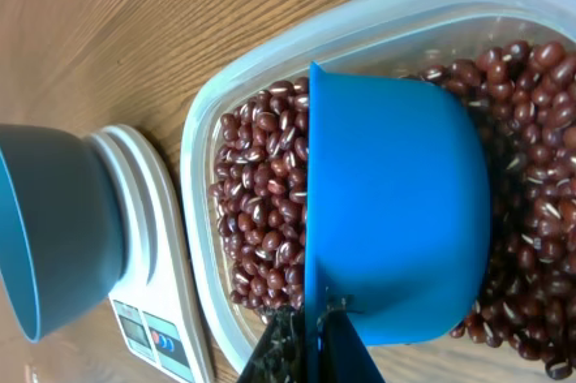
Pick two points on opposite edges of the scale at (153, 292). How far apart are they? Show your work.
Actual size ≈ 21.9 cm
Edge pixels: (118, 125), (169, 376)
Apparent size = √((169 − 118)² + (376 − 125)²) = 256 px
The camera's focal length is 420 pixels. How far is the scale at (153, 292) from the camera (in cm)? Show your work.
Distance = focal length × actual size / apparent size = 420 × 21.9 / 256 = 35.9 cm
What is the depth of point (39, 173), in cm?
27.0
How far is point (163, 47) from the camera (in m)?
0.31
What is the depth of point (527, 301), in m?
0.11
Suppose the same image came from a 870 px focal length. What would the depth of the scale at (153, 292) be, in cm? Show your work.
Distance = focal length × actual size / apparent size = 870 × 21.9 / 256 = 74.4 cm
